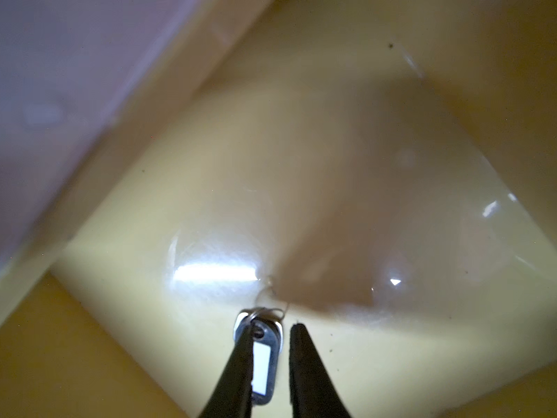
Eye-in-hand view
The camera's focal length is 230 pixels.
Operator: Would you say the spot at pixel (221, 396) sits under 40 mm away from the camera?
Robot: No
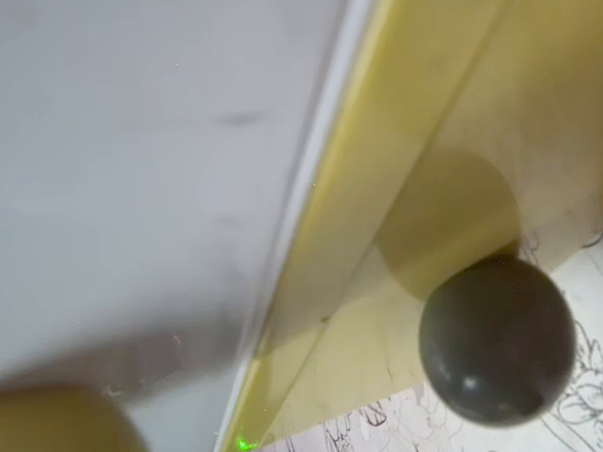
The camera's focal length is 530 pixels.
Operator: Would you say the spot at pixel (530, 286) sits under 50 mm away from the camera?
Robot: No
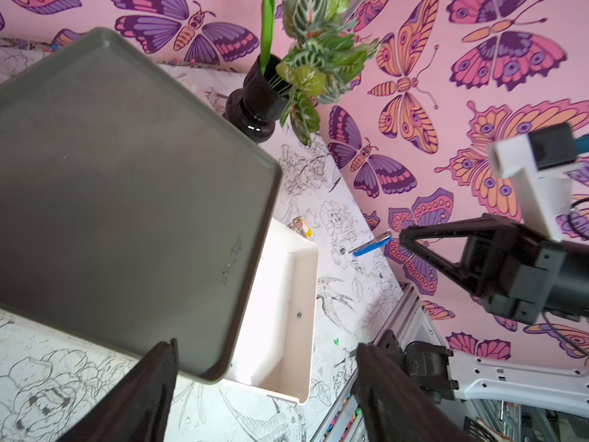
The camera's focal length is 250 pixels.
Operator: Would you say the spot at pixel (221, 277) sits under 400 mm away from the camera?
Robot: Yes
